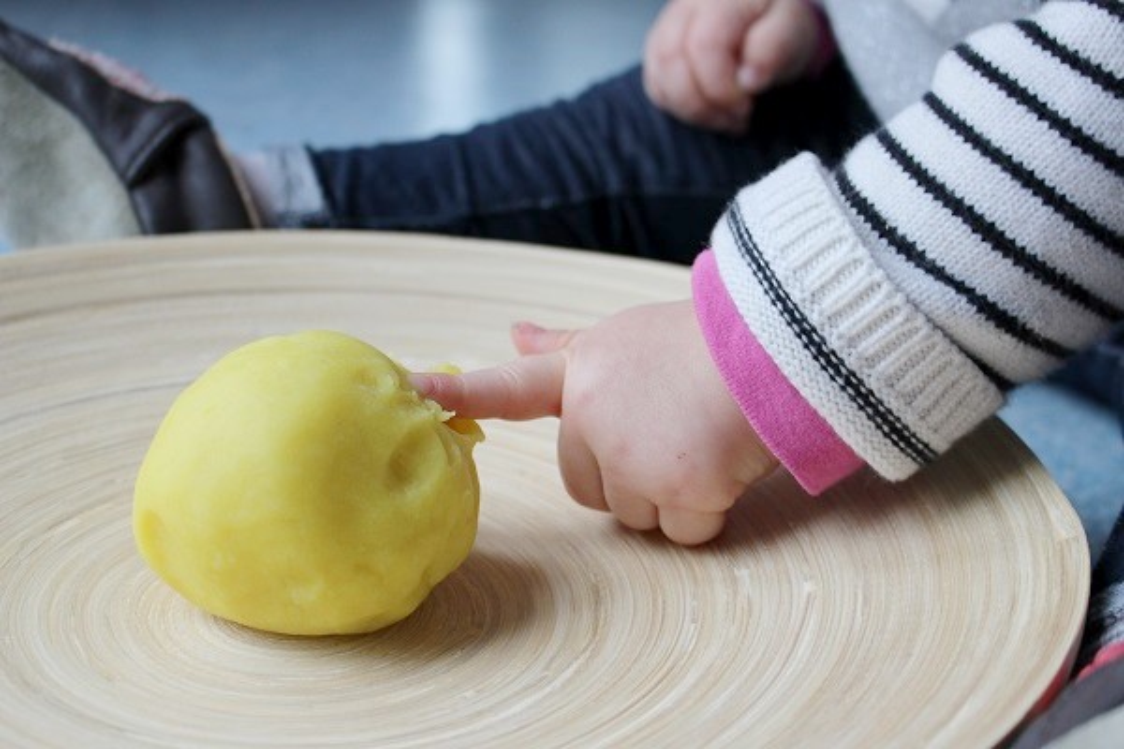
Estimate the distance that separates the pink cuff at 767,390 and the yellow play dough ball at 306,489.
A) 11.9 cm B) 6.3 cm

A

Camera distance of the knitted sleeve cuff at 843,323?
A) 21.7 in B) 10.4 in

A

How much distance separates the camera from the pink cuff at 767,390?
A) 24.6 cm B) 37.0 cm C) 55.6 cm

C

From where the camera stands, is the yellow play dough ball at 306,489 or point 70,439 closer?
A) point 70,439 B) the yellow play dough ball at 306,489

B

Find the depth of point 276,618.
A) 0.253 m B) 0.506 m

B

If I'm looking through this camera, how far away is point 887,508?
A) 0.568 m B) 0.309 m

A

